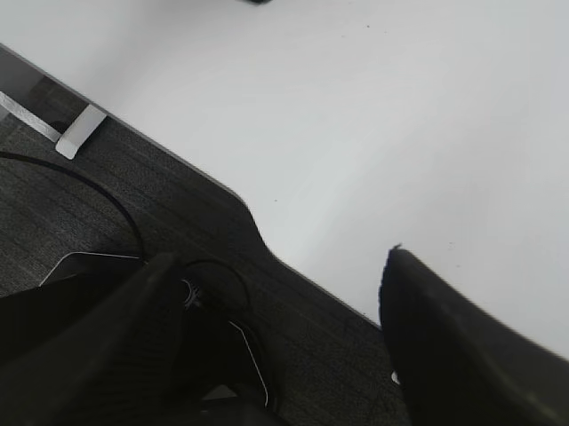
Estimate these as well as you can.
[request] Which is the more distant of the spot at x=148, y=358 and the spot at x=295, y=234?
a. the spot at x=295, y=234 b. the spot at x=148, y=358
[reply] a. the spot at x=295, y=234
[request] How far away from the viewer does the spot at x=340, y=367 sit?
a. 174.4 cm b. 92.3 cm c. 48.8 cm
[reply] b. 92.3 cm
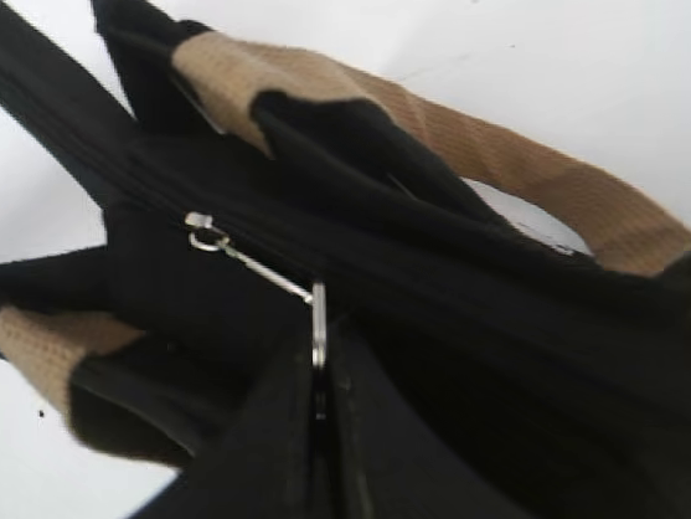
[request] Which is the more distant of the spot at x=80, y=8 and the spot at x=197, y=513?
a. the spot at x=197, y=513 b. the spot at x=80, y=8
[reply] b. the spot at x=80, y=8
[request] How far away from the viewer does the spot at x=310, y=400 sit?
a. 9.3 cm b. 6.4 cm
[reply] a. 9.3 cm
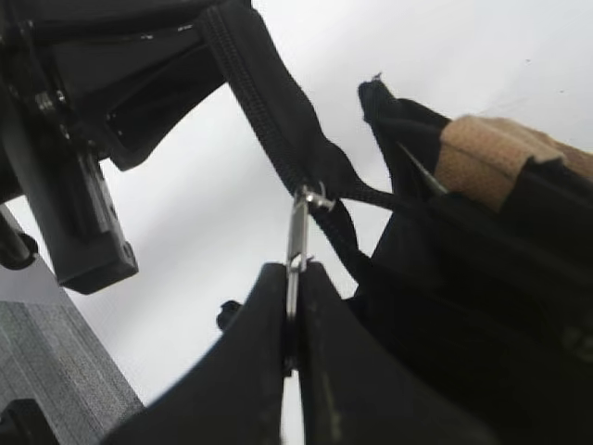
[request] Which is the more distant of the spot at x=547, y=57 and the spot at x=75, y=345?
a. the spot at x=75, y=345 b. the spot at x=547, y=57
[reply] a. the spot at x=75, y=345
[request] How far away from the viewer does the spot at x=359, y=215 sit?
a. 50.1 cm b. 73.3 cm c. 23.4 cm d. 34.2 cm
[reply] d. 34.2 cm
